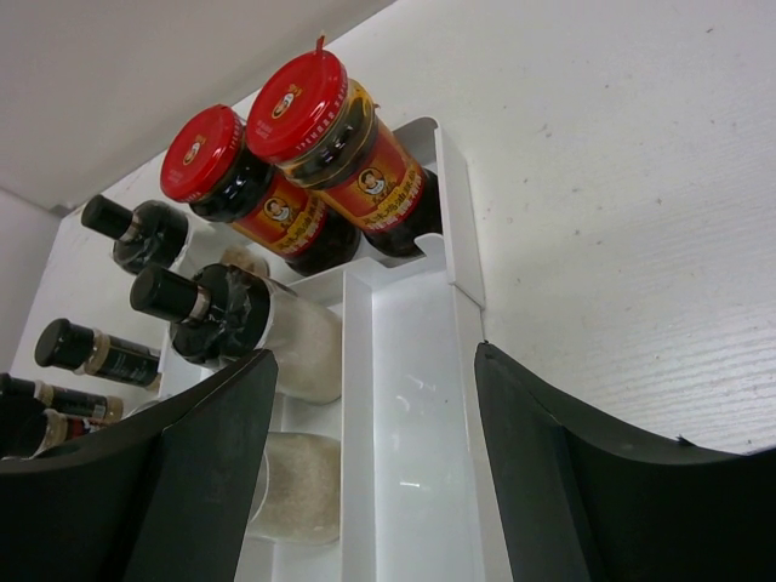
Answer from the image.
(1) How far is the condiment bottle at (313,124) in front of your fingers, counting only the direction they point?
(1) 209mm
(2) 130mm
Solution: 2
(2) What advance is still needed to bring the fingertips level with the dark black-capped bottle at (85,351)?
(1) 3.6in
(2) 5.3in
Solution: 2
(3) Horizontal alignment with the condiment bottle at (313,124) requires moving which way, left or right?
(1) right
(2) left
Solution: 2
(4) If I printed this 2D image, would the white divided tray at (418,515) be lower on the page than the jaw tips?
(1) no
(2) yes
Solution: 2
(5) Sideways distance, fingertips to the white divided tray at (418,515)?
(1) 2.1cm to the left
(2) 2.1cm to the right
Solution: 2
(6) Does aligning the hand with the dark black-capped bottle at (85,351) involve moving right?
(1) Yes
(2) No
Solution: 2
